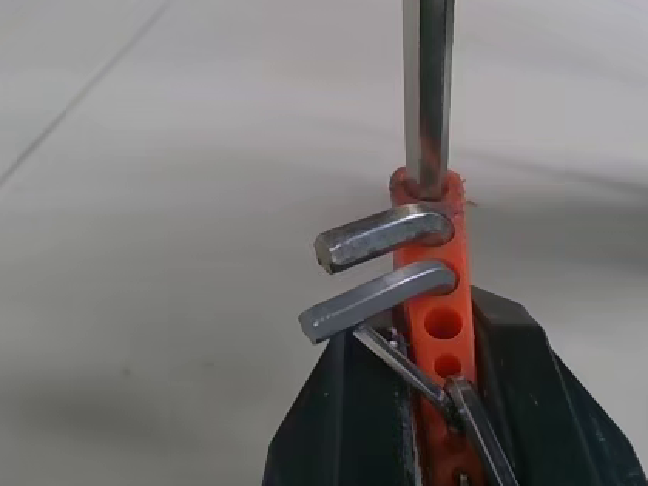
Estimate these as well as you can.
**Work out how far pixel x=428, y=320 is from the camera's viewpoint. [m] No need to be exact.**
Roughly 0.08 m

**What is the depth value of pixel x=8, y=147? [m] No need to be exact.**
Roughly 0.25 m

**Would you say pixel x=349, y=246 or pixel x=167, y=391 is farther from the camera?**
Pixel x=167, y=391

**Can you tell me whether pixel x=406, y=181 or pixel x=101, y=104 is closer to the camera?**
Pixel x=406, y=181

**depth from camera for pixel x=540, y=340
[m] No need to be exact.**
Roughly 0.08 m

